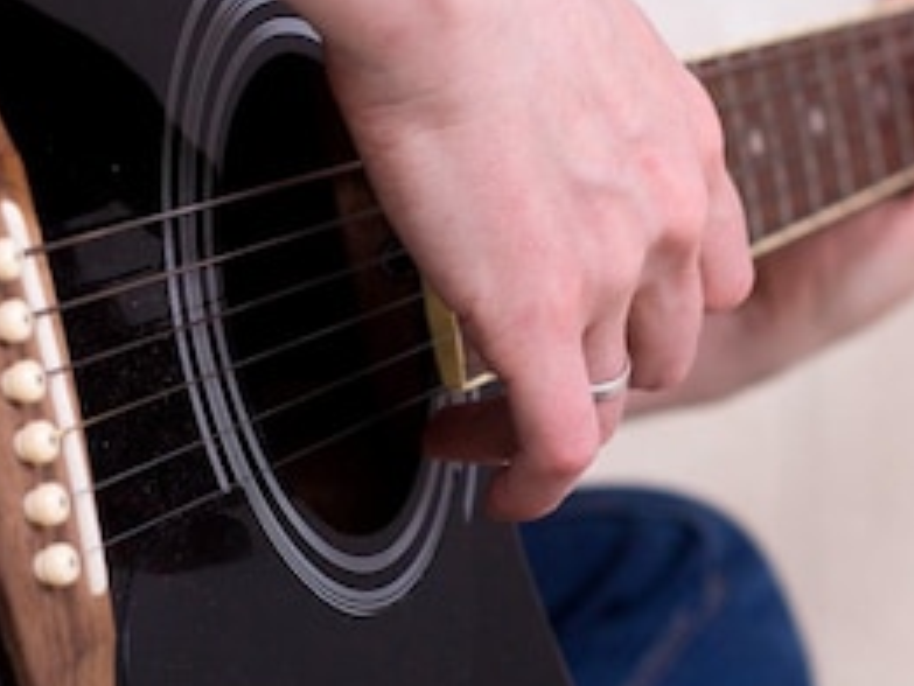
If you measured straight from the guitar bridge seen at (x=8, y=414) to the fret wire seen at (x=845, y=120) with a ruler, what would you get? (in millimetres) approx. 378 millimetres
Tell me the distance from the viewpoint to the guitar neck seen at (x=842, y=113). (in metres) approx. 0.981 metres
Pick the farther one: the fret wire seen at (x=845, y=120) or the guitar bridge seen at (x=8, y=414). the fret wire
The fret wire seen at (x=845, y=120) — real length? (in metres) approx. 0.047 metres
